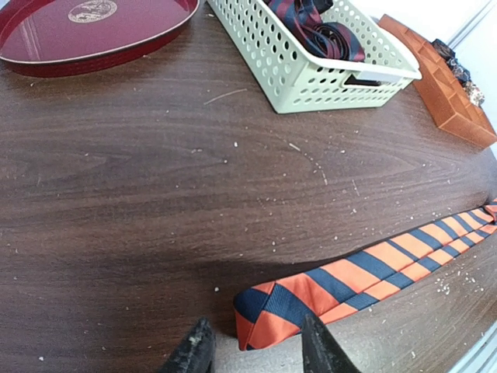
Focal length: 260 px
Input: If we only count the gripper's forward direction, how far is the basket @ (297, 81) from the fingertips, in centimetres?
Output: 17.5 cm forward.
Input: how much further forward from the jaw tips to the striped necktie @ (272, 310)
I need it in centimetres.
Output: 5.1 cm forward.
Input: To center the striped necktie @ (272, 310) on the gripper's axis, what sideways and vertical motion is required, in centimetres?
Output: 0.9 cm right, then 5.0 cm down.
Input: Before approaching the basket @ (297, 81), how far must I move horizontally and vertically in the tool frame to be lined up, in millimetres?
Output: 33 mm right, then 87 mm up.
